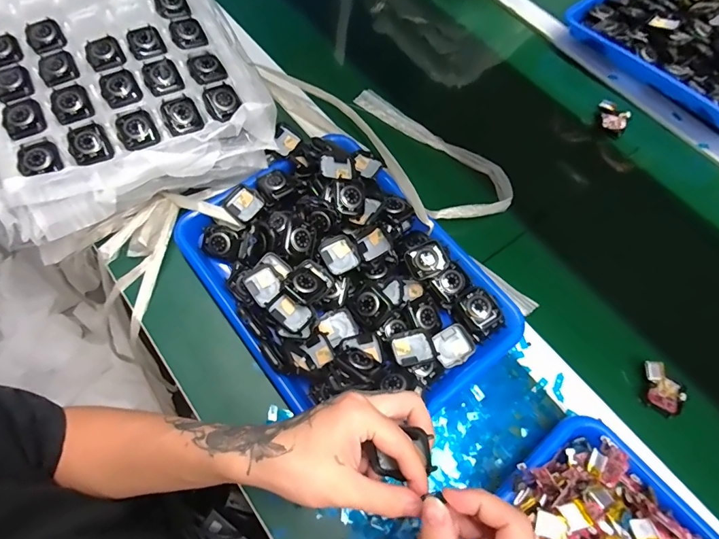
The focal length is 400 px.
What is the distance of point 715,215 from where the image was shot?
22.88 inches

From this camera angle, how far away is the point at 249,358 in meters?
0.414

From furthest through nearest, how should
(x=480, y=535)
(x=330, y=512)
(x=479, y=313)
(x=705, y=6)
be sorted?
1. (x=705, y=6)
2. (x=479, y=313)
3. (x=330, y=512)
4. (x=480, y=535)

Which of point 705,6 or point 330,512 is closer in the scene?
point 330,512

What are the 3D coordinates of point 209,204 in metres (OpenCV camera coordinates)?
(-0.175, -0.072, 0.454)

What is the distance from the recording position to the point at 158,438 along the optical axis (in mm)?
287

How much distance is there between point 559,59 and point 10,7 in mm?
770

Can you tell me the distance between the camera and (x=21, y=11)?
45.2cm

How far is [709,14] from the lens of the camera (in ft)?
2.175

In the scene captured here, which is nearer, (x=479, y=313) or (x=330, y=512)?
(x=330, y=512)

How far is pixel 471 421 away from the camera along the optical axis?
1.339ft

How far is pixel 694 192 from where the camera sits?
23.29 inches

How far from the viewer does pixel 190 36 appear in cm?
47.0

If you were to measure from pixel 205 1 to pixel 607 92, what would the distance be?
0.589 metres

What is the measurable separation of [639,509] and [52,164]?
623mm

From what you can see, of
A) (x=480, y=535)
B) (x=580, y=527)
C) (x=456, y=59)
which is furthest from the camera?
(x=456, y=59)

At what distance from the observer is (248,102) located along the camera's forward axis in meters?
0.447

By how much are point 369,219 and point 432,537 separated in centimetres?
30.1

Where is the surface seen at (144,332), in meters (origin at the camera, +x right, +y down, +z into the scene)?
(-0.236, 0.070, 0.419)

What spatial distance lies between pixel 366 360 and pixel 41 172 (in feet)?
1.211

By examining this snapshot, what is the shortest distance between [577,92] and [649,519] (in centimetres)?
60.7

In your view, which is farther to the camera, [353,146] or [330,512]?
[353,146]

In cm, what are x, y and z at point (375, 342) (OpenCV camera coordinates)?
(1.4, 7.6, 40.9)
